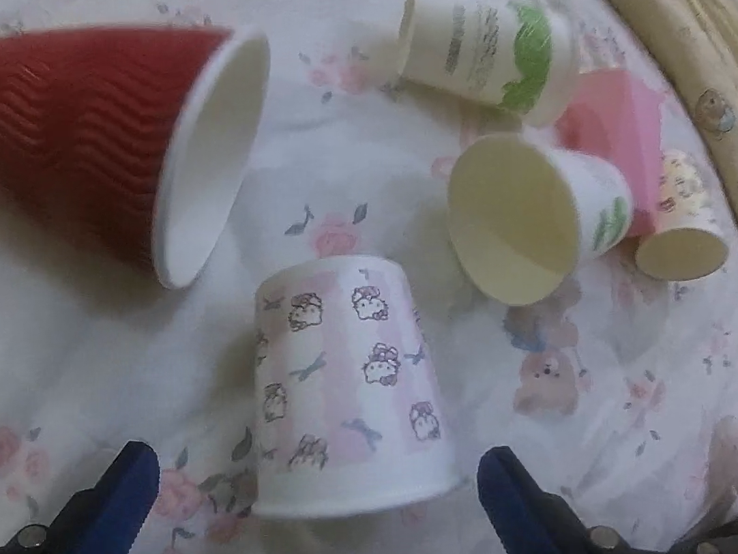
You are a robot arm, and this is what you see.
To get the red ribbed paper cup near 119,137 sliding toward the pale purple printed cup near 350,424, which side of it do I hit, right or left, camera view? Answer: Left.
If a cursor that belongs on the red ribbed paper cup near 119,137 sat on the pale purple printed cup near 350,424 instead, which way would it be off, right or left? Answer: Right.
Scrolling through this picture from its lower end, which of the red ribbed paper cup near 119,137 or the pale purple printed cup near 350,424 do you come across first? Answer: The pale purple printed cup.
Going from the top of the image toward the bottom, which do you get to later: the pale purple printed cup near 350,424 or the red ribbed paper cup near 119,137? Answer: The pale purple printed cup.
